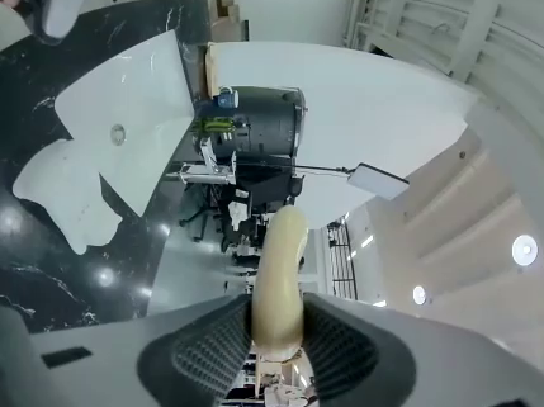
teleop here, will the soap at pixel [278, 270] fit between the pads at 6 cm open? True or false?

true

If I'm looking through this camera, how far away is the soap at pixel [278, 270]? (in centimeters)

about 10.4 cm

